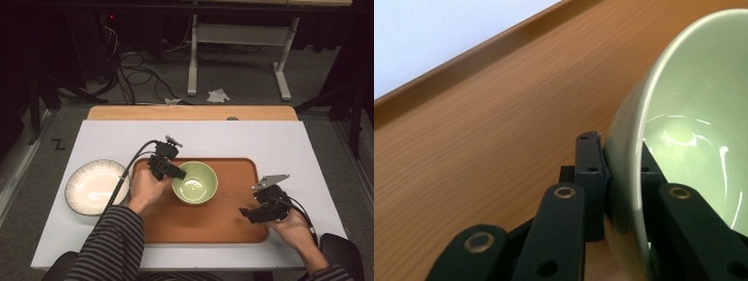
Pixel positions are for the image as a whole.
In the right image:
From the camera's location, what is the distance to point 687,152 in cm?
15.2

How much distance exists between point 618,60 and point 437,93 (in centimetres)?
10.9

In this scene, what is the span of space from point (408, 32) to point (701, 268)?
16.8 cm

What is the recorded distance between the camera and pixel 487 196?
5.26 inches

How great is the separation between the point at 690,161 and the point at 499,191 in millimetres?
114

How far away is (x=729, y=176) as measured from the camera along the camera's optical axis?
15.3 centimetres

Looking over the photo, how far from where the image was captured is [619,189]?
3.08 inches

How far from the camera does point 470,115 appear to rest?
13.9 cm

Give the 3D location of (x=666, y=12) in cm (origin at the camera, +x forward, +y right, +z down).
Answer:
(17.9, 7.8, -9.4)

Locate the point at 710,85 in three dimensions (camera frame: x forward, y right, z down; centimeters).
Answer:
(13.4, 8.4, -3.0)

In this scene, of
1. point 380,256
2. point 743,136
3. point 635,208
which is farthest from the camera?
point 743,136

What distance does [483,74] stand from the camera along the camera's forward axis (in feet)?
0.474

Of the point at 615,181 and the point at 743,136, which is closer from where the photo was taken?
the point at 615,181

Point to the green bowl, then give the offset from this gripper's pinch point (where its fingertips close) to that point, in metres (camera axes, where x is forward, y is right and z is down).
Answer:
(737,117), offset (0.031, 0.087, -0.021)

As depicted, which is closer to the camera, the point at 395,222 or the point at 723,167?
the point at 395,222

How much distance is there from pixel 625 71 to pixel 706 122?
0.061 metres

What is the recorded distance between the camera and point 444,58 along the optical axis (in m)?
0.144

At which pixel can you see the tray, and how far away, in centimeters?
(462, 128), 13.7 centimeters

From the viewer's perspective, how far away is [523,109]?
0.146m
